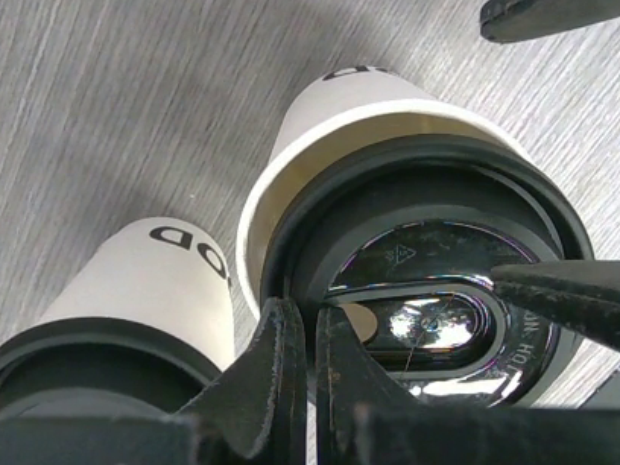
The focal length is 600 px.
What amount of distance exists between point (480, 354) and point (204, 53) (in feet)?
0.543

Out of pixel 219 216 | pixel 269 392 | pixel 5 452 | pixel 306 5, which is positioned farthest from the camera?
pixel 219 216

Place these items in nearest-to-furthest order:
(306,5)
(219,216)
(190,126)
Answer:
(306,5)
(190,126)
(219,216)

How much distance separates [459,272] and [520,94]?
14.7 cm

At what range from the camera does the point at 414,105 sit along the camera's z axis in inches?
6.39

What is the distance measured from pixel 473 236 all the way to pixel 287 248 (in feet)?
0.148

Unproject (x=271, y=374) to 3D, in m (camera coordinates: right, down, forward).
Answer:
(-0.006, 0.022, 0.094)

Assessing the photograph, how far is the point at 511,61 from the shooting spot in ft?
0.827

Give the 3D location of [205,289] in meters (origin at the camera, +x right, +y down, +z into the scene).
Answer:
(-0.041, 0.022, 0.234)

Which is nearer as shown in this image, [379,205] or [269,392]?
[269,392]

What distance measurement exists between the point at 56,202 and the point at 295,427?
0.230m

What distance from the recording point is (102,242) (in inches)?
11.18

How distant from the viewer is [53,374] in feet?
0.566

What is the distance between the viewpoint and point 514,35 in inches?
4.48

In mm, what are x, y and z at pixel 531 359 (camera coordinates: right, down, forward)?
(58, 33, 155)

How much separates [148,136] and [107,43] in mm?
41

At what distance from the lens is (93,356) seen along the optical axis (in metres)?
0.177

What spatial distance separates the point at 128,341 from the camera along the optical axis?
0.584ft

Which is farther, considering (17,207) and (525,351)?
(17,207)

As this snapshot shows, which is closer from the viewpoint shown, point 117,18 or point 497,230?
point 497,230

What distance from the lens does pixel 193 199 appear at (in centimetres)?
27.6

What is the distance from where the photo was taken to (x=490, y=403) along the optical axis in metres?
0.162

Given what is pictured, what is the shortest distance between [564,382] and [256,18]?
256mm
